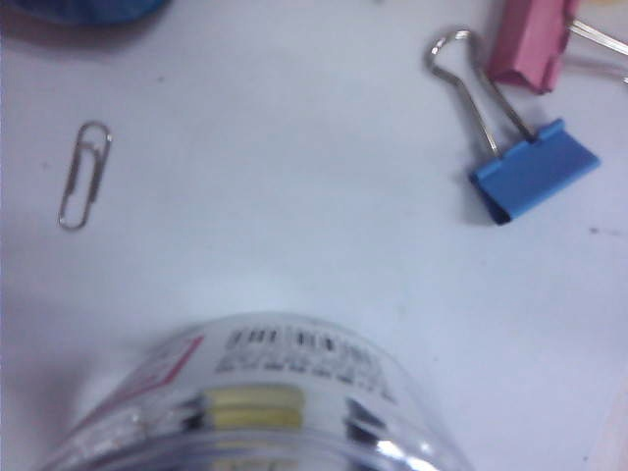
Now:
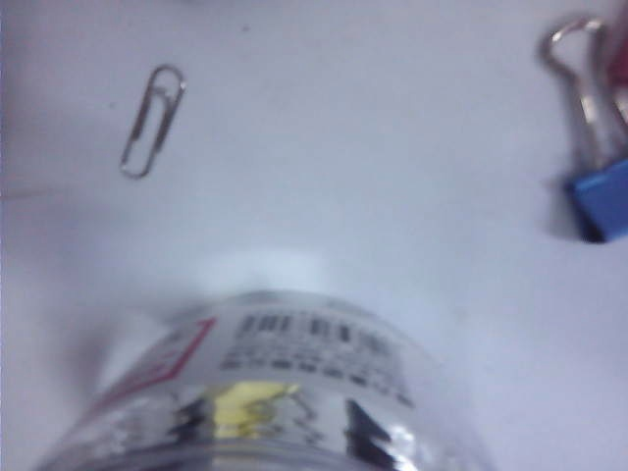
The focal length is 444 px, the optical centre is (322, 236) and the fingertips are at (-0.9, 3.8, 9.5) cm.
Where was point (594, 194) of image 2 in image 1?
[494, 180]
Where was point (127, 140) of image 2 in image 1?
[62, 196]
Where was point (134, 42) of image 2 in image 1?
[59, 106]
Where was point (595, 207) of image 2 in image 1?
[497, 191]
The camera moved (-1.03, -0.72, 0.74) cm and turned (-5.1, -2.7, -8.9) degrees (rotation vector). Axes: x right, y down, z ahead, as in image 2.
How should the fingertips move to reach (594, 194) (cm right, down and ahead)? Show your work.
Match in image 1: (494, 180)
Lens distortion: small
Without the rotation = (494, 180) rotated by (5.1, 2.7, 8.9) degrees = (531, 168)
Parallax in x = 531 - 594 = -63 px
Pixels from centre = 531 - 322 = 209 px
Depth = (focal length * move right - pixels from centre * move ahead) / parallax = (444 * (-1.03) - 209 * 0.74) / (-63) = (-457.32 - 154.66) / (-63) = -611.98 / (-63) = 9.7 cm
Right of the camera = (x - centre x) * depth / focal length = (594 - 322) * 9.7 / 444 = 5.9 cm
Down from the camera = (y - centre y) * depth / focal length = (194 - 236) * 9.7 / 444 = -0.9 cm
Offset = (right, down, depth) - fingertips = (5.9, -0.9, 9.7) - (-0.9, 3.8, 9.5) = (6.8, -4.7, 0.2) cm
Would the fingertips close on that exact spot? no
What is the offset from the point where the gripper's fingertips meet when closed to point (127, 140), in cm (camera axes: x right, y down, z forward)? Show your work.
Match in image 1: (62, 196)
Lens distortion: small
Without the rotation = (62, 196) rotated by (5.1, 2.7, 8.9) degrees = (98, 119)
Parallax in x = 98 - 127 = -29 px
Pixels from centre = 98 - 322 = -224 px
Depth = (focal length * move right - pixels from centre * move ahead) / parallax = (444 * (-1.03) - (-224) * 0.74) / (-29) = (-457.32 - (-165.76)) / (-29) = -291.56 / (-29) = 10.1 cm
Right of the camera = (x - centre x) * depth / focal length = (127 - 322) * 10.1 / 444 = -4.4 cm
Down from the camera = (y - centre y) * depth / focal length = (140 - 236) * 10.1 / 444 = -2.2 cm
Offset = (right, down, depth) - fingertips = (-4.4, -2.2, 10.1) - (-0.9, 3.8, 9.5) = (-3.5, -6.0, 0.6) cm
Would the fingertips close on that exact spot? no
